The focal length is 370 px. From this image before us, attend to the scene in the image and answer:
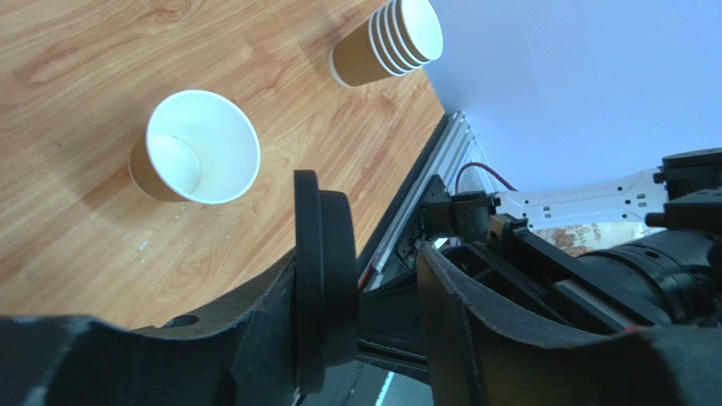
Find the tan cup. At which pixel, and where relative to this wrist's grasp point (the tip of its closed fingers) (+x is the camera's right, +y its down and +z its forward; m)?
[202, 145], offset (-0.153, -0.076, 0.192)

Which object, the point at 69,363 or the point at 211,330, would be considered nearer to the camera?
the point at 69,363

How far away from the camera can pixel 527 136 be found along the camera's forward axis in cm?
81.4

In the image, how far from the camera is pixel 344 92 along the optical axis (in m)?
0.54

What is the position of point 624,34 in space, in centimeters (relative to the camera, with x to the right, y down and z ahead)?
(44.1, -29.3, 61.7)

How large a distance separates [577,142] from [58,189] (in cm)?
86.2

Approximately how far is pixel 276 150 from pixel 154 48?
156 mm

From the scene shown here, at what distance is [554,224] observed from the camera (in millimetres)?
492

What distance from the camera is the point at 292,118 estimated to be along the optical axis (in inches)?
18.21

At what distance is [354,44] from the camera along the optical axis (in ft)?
1.56

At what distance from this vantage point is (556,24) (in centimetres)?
64.4

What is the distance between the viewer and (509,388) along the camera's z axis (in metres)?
0.06

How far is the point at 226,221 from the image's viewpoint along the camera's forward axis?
0.38 meters

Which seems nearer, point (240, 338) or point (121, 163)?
point (240, 338)

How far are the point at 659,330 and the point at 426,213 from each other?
1.954 feet

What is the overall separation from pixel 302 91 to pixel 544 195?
0.35 m

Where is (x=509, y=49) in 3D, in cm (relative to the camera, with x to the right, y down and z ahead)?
(27.6, -30.2, 70.0)

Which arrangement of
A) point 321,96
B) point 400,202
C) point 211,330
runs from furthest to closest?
point 400,202, point 321,96, point 211,330
